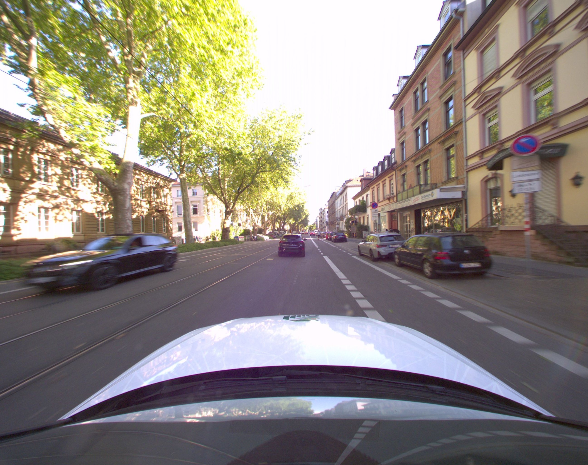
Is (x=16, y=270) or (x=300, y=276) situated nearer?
(x=300, y=276)

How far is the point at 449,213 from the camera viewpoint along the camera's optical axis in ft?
67.1

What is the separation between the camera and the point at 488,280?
6118 millimetres

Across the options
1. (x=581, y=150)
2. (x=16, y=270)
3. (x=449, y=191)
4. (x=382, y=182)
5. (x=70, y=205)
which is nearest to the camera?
(x=581, y=150)

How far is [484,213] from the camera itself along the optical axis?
12323 millimetres

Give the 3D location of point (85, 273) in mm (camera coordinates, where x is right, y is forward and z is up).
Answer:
(-6395, 6618, -1260)

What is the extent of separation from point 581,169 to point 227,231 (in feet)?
104

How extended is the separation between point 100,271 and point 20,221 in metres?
19.4

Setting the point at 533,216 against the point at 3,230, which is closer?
the point at 533,216

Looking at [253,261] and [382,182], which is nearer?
[253,261]

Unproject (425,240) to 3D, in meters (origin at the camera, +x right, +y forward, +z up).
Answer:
(4.16, 7.21, -0.31)

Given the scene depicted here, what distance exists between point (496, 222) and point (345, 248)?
40.7 feet

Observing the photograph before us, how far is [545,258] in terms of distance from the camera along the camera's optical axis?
796 centimetres

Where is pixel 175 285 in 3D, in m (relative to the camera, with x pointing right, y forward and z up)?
(-3.47, 6.24, -1.53)

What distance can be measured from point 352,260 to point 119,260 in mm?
9811

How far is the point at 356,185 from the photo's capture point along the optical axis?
5200 centimetres

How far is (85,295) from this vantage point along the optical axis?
542 cm

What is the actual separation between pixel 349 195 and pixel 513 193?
154 ft

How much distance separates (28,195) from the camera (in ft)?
58.7

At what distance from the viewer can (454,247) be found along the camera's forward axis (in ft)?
21.5

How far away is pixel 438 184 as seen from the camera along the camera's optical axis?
16481 mm

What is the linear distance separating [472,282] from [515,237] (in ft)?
17.8

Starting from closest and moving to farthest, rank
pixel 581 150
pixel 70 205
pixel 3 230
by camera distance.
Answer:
pixel 581 150, pixel 3 230, pixel 70 205
